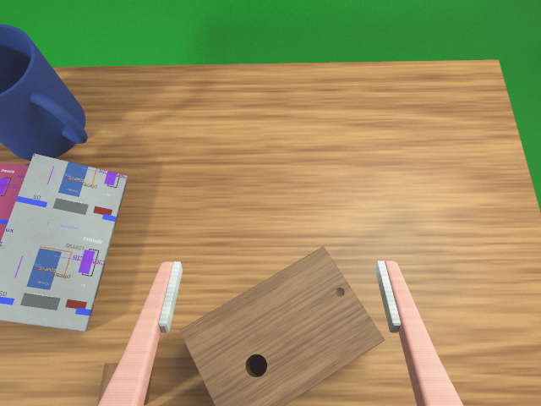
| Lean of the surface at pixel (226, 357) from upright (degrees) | 90 |
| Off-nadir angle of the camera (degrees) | 22 |
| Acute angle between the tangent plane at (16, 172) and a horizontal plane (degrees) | 0 |
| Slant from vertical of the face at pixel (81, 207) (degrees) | 69 |
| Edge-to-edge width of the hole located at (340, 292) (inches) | 0.3 |
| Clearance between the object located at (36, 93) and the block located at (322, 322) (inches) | 7.7 |
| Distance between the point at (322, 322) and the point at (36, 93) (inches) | 11.6 |
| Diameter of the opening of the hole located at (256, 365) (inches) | 0.6 |
